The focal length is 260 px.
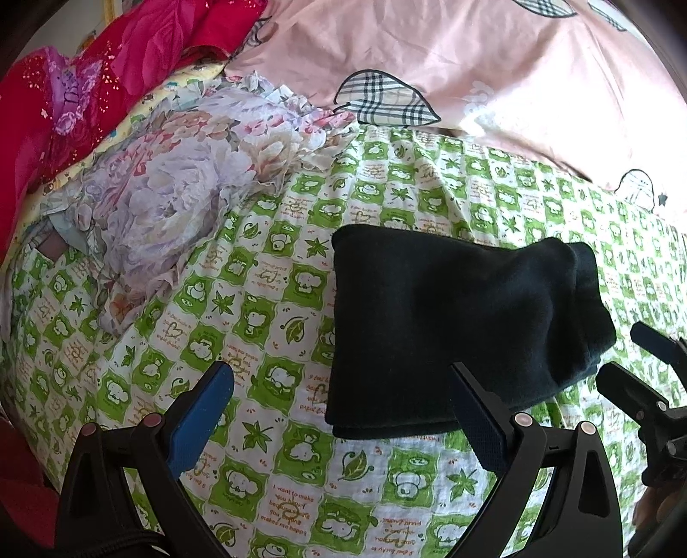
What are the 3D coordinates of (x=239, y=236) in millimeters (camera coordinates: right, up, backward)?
(-114, 60, -287)

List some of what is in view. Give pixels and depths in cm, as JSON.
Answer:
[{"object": "green-and-white patterned bedsheet", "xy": [257, 429], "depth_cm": 17.8}, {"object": "dark pants", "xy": [463, 326], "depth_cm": 16.1}, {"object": "floral cloth", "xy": [171, 206], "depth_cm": 24.4}]

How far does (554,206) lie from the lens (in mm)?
271

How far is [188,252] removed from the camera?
0.847 feet

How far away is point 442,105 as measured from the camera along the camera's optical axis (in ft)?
0.998

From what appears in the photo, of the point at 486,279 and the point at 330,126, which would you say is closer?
the point at 486,279

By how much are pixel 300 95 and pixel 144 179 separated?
312 mm

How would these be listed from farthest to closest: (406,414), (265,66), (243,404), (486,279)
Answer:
(265,66) → (243,404) → (486,279) → (406,414)

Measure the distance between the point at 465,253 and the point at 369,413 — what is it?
13.7cm

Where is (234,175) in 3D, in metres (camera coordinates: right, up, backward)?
(-0.128, 0.141, -0.291)

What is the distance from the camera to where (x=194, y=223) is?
267 millimetres

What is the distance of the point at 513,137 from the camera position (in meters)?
0.295

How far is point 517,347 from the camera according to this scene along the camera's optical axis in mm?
149

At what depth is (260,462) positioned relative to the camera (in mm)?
162

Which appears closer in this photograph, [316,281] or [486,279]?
[486,279]

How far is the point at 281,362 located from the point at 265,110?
1.173ft

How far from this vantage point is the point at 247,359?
8.51 inches

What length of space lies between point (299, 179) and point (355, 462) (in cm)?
32.5
